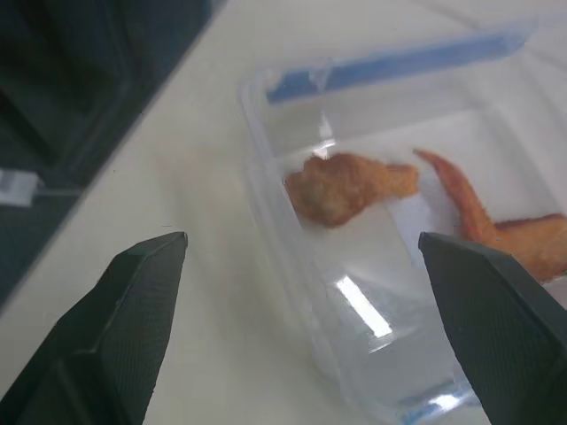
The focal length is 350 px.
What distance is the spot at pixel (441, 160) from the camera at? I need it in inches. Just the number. 8.0
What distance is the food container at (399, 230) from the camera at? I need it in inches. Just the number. 7.4
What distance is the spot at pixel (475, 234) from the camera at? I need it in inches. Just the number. 7.3
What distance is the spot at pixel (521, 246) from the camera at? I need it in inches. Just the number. 7.2
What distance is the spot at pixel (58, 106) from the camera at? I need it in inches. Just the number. 33.6
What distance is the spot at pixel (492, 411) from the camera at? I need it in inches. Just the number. 2.7
